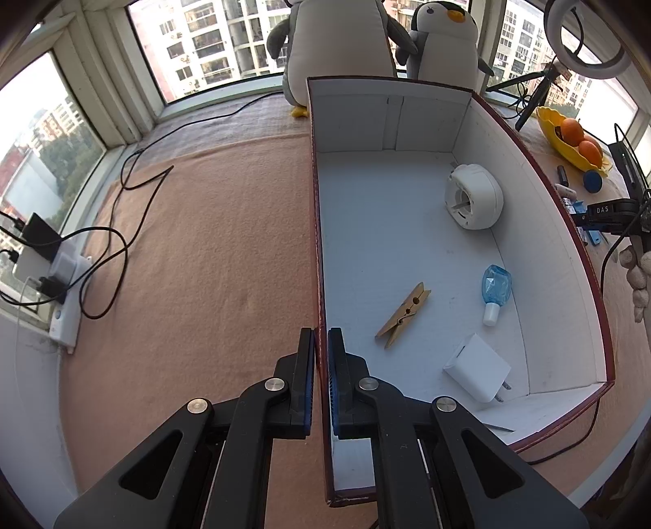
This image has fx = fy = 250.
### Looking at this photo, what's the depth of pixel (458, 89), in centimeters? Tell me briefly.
Close to 18.9 cm.

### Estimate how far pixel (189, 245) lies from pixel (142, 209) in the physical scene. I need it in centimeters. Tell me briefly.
Roughly 12.5 cm.

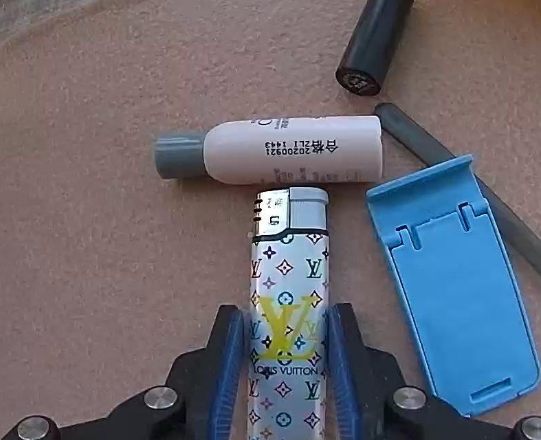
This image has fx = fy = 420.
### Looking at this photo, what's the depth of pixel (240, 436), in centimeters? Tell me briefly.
Close to 12.2 cm.

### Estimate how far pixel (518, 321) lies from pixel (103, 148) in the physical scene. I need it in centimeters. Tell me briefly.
Roughly 15.9 cm.

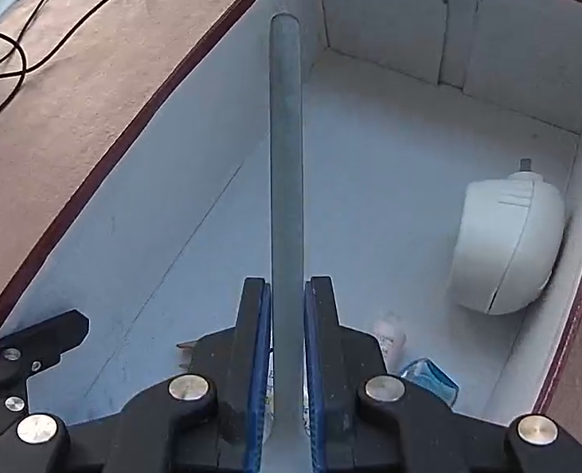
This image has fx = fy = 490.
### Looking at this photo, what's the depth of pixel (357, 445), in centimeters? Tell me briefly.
Close to 7.1 cm.

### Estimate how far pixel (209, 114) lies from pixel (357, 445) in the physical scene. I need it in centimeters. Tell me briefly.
Roughly 20.0 cm.

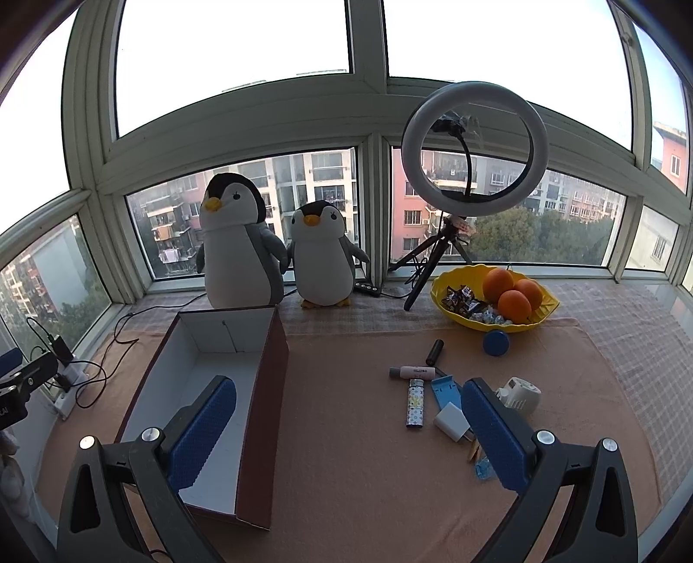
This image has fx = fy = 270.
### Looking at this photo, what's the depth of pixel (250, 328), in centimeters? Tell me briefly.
Close to 42.6 cm.

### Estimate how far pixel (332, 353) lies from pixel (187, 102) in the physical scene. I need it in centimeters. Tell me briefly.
Roughly 61.8 cm.

